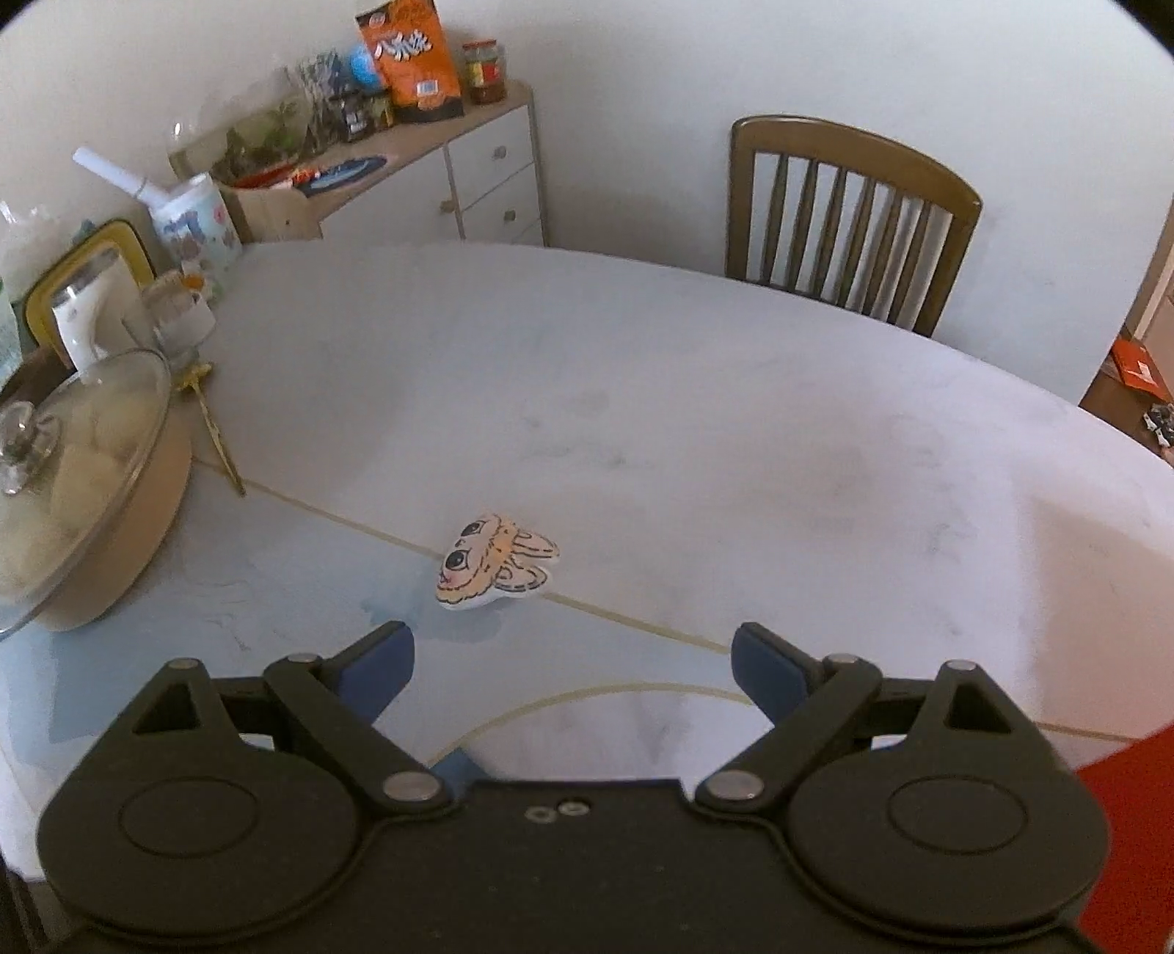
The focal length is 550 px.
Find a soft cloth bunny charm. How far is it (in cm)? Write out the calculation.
Position in the image: (491, 561)
Edge pixels: (477, 605), (519, 527)
Apparent size = sqrt((519 - 477)**2 + (605 - 527)**2) = 89 px
Actual size ~ 4.0 cm
Depth = focal length * actual size / apparent size = 550 * 4.0 / 89 = 24.7 cm
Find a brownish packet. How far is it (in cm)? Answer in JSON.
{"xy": [413, 64], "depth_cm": 68.9}
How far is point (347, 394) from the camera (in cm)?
35.9
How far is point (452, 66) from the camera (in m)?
0.71
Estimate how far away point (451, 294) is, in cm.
42.3
